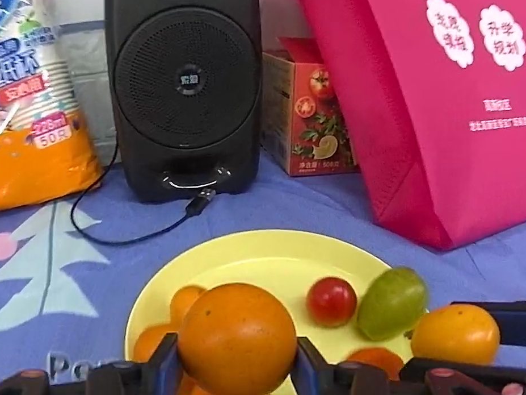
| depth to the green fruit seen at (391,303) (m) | 0.237 |
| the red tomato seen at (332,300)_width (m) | 0.032 |
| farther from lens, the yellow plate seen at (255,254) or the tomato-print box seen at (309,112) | tomato-print box |
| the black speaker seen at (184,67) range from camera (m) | 0.314 |
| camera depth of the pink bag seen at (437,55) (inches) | 11.9 |
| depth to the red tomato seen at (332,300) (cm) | 25.0 |
